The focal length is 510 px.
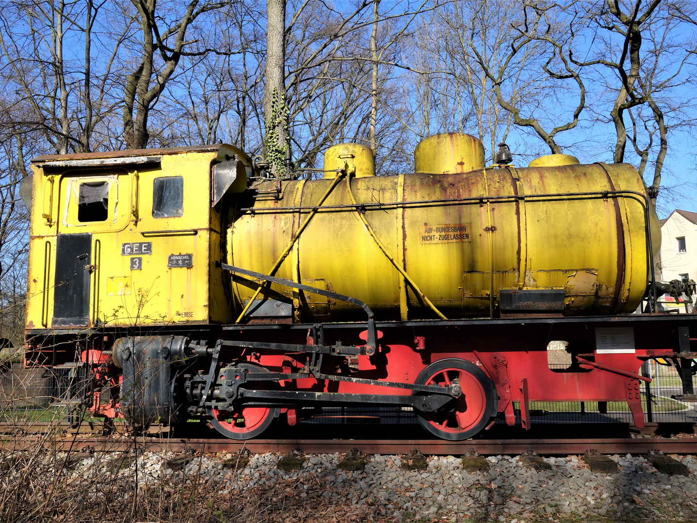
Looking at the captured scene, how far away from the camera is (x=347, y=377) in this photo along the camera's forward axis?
6258 mm

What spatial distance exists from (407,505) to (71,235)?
17.5 feet

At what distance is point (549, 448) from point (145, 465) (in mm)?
4494

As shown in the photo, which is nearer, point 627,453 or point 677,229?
point 627,453

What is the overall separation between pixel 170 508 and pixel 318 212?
387cm

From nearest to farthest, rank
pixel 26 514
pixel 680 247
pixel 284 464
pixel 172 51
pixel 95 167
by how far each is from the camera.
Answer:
pixel 26 514 < pixel 284 464 < pixel 95 167 < pixel 172 51 < pixel 680 247

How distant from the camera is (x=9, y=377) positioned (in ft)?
14.0

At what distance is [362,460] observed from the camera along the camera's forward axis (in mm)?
5800

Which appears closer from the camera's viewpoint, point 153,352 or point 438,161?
point 153,352

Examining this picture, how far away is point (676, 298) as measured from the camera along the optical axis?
653cm

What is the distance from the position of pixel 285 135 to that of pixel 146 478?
9583 mm

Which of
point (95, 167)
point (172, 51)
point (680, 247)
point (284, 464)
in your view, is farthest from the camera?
point (680, 247)

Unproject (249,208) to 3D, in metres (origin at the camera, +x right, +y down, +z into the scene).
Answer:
(-1.34, -0.71, 6.93)

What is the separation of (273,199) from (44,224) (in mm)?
3030

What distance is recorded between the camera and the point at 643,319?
6049 mm

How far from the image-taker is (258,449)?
6.25 m

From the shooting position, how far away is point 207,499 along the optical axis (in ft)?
15.6

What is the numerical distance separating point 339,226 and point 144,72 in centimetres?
1180

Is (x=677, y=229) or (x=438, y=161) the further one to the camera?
(x=677, y=229)

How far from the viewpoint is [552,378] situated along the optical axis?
21.1ft

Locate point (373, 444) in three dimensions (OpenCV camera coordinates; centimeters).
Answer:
(30, 219, 614)

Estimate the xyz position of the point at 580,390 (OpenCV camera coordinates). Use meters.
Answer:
(2.90, 1.61, 6.43)

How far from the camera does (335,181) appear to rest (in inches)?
273
